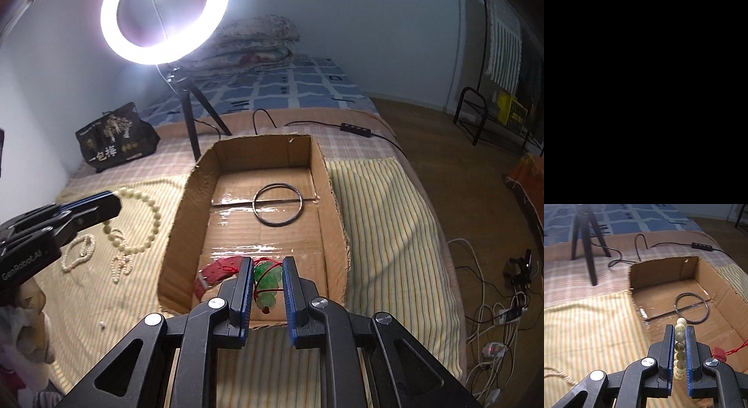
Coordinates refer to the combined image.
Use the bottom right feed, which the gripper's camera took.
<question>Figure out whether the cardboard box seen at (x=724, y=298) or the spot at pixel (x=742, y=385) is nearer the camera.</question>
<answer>the spot at pixel (x=742, y=385)</answer>
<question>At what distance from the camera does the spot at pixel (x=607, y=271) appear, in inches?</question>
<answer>14.9 inches</answer>
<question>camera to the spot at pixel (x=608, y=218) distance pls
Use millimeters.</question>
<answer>645 millimeters</answer>
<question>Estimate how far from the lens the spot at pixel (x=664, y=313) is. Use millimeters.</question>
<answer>297 millimeters</answer>
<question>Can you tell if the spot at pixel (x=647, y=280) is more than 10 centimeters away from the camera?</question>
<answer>yes</answer>
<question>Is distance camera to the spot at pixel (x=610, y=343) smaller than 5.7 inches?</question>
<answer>no</answer>
